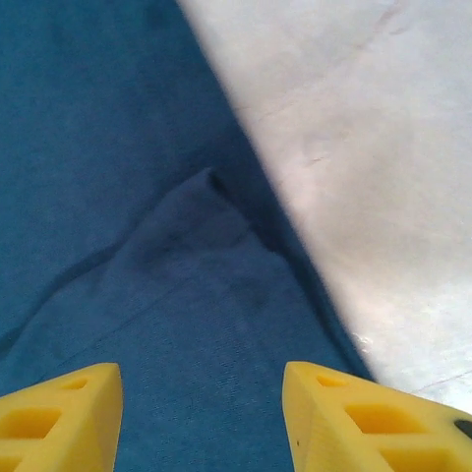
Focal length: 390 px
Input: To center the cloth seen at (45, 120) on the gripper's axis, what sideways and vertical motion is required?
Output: 0.055 meters left, 0.049 meters up
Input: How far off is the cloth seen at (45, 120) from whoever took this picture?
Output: 0.138 meters
